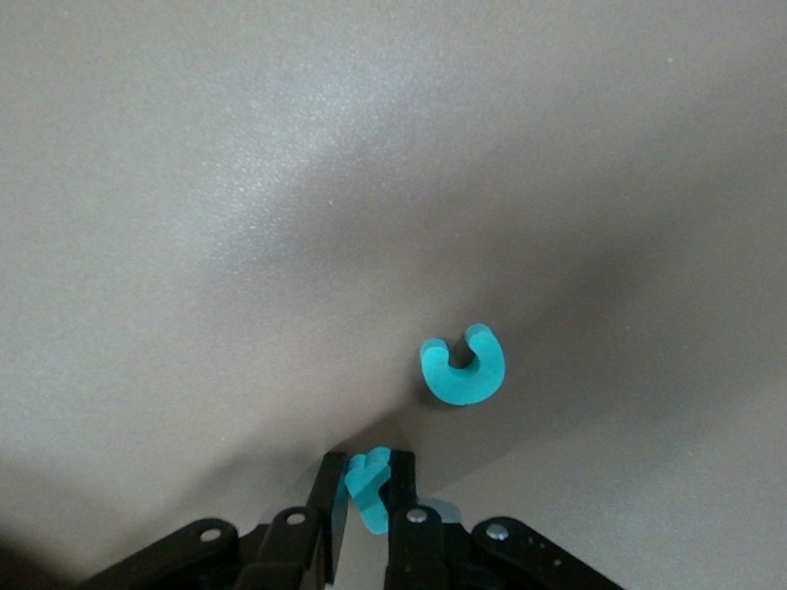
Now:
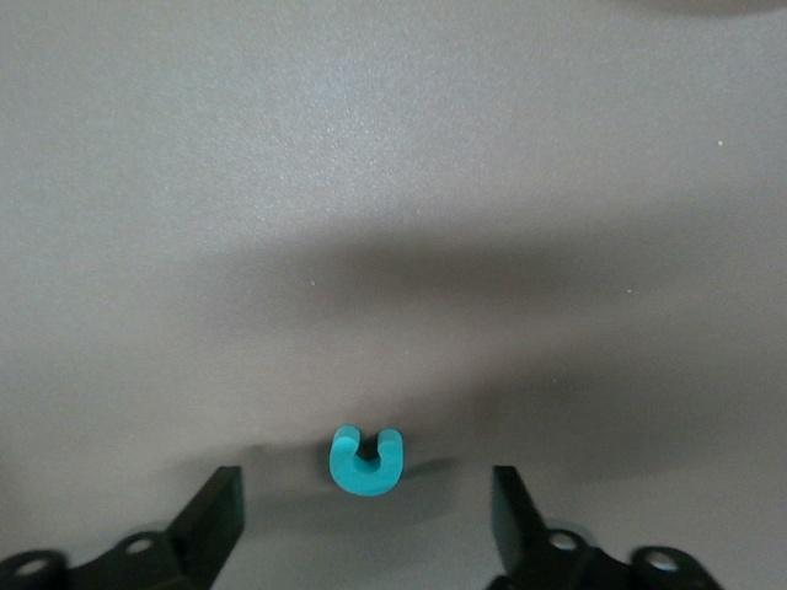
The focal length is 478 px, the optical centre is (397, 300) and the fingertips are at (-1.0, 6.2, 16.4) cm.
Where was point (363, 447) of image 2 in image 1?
[453, 355]
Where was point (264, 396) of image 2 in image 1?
[332, 343]
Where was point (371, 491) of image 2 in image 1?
[483, 392]
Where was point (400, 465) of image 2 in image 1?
[500, 354]
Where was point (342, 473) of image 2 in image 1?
[444, 388]
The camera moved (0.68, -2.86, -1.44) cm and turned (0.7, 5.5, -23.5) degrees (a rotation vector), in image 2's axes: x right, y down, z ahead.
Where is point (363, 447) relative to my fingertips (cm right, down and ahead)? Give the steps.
Match in image 1: (453, 355)
Lens distortion: small
Corrected for the turn = (453, 355) rotated by (-0.7, -5.5, 23.5) degrees = (381, 369)
Shift in y = 369 − 447 = -78 px
Pixels from centre = 369 − 300 = 69 px
Depth = (focal length × move down − pixels from centre × move ahead) ÷ shift = (478 × (-2.86) − 69 × (-1.44)) ÷ (-78) = (-1367.08 − (-99.36)) ÷ (-78) = -1267.72 ÷ (-78) = 16.3 cm
Right of the camera = (x − centre x) × depth ÷ focal length = (363 − 397) × 16.3 ÷ 478 = -1.2 cm
Down from the camera = (y − centre y) × depth ÷ focal length = (447 − 300) × 16.3 ÷ 478 = 5.0 cm
Offset = (right, down, depth) − fingertips = (-1.2, 5.0, 16.3) − (-1.0, 6.2, 16.4) = (-0.2, -1.2, -0.1) cm
If I closed now, would that point be between the fingertips? maybe
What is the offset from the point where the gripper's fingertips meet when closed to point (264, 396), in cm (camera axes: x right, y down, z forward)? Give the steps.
Match in image 1: (332, 343)
Lens distortion: small
Corrected for the turn = (332, 343) rotated by (-0.7, -5.5, 23.5) degrees = (272, 310)
Shift in y = 310 − 396 = -86 px
Pixels from centre = 310 − 300 = 10 px
Depth = (focal length × move down − pixels from centre × move ahead) ÷ shift = (478 × (-2.86) − 10 × (-1.44)) ÷ (-86) = (-1367.08 − (-14.4)) ÷ (-86) = -1352.68 ÷ (-86) = 15.7 cm
Right of the camera = (x − centre x) × depth ÷ focal length = (264 − 397) × 15.7 ÷ 478 = -4.4 cm
Down from the camera = (y − centre y) × depth ÷ focal length = (396 − 300) × 15.7 ÷ 478 = 3.2 cm
Offset = (right, down, depth) − fingertips = (-4.4, 3.2, 15.7) − (-1.0, 6.2, 16.4) = (-3.4, -3.0, -0.7) cm
If I closed now, would that point be between the fingertips? no
